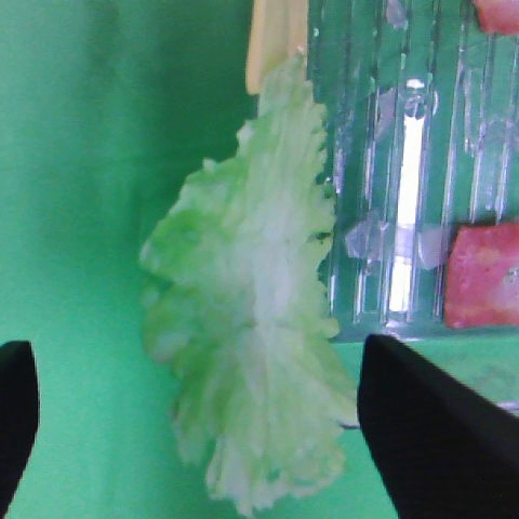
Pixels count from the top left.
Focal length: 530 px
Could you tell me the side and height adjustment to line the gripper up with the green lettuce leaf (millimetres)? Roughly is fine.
right: 11 and up: 5
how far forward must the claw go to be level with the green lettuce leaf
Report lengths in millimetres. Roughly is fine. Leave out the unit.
13
